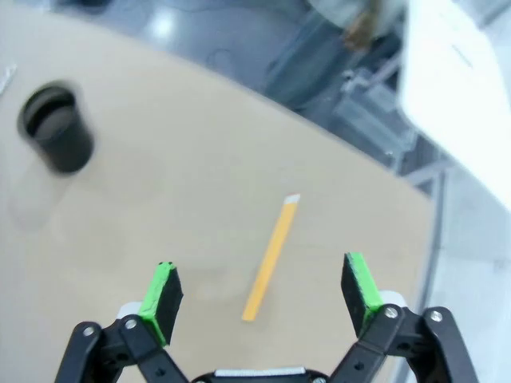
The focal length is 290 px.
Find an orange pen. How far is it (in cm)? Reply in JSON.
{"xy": [271, 257], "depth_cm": 38.2}
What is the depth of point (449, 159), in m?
0.704
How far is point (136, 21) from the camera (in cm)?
148.2
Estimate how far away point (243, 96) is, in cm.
44.0
